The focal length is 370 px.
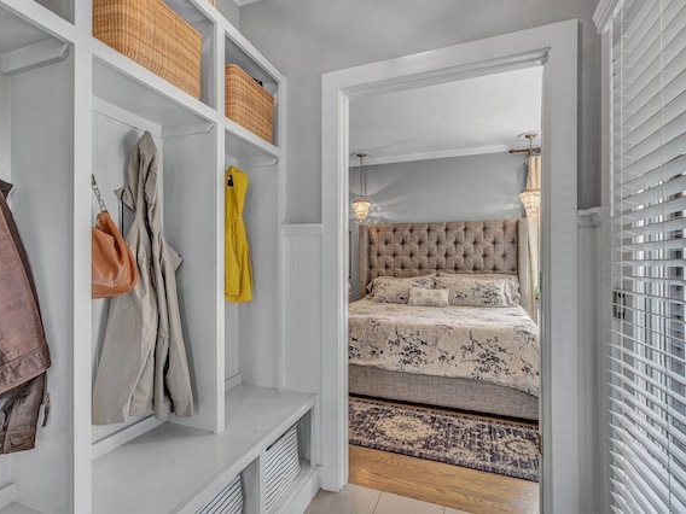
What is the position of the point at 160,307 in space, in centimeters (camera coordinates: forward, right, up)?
(130, -66, -18)

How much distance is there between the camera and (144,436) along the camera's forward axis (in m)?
1.38

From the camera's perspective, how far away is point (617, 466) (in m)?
1.23

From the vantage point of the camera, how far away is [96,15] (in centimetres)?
103

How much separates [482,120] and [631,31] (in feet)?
9.39

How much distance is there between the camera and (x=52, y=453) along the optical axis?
905mm

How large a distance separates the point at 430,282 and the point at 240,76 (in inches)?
136

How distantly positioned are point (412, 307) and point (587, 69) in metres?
2.89

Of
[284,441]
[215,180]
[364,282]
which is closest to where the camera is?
[215,180]

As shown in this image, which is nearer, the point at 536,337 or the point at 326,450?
the point at 326,450

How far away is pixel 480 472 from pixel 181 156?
7.19ft

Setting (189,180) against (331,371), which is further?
(331,371)

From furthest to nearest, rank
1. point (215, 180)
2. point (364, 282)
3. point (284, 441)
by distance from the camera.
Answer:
point (364, 282) > point (284, 441) > point (215, 180)

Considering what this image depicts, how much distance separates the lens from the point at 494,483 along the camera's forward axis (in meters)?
1.94

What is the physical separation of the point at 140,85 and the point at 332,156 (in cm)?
90

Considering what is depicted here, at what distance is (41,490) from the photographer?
93 cm

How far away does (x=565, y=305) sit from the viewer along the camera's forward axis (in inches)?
57.8

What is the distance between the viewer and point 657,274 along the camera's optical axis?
1.05m

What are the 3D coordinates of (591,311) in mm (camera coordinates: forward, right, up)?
(1441, 948, -211)

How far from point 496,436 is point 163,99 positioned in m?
2.64

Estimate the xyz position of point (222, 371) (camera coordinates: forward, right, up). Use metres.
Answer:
(1.42, -0.47, -0.45)

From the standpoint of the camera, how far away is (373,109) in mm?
3496

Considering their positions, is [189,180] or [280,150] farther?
[280,150]
